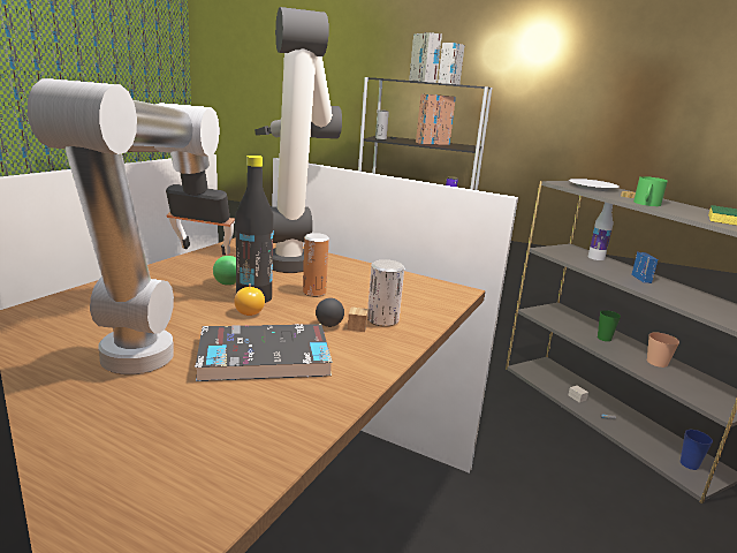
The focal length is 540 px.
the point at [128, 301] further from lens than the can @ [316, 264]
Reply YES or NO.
NO
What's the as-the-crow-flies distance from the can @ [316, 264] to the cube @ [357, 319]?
Straight line: 0.6 ft.
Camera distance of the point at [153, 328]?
2.8 ft, roughly.
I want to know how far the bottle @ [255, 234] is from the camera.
It's roughly 3.6 ft from the lens.
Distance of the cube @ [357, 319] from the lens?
Maybe 3.4 ft.
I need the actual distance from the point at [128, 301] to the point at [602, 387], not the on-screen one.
Best guess: 6.3 ft.
